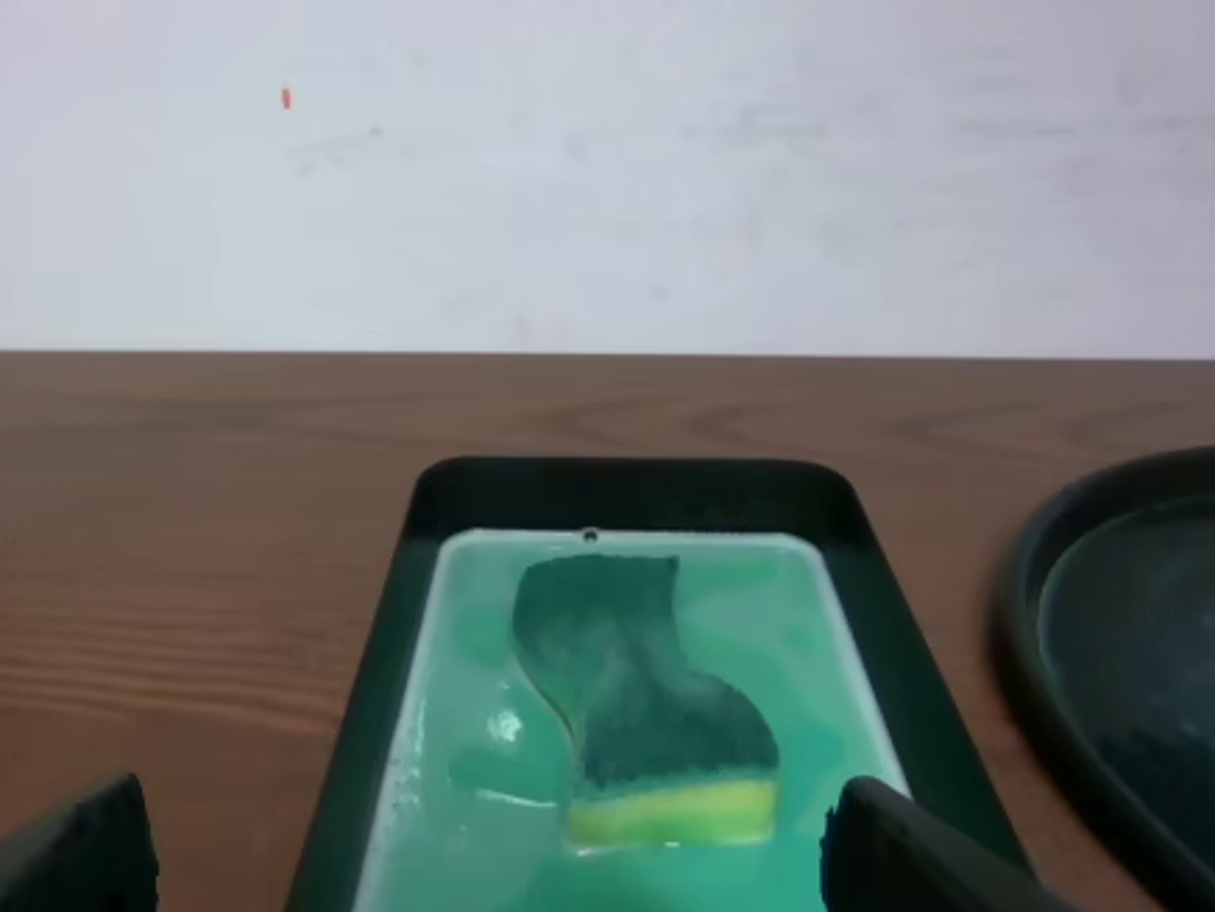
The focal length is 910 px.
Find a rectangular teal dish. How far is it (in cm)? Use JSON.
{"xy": [455, 907], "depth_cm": 26.3}
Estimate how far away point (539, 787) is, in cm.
30.0
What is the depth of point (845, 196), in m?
0.535
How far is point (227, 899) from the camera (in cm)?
27.4
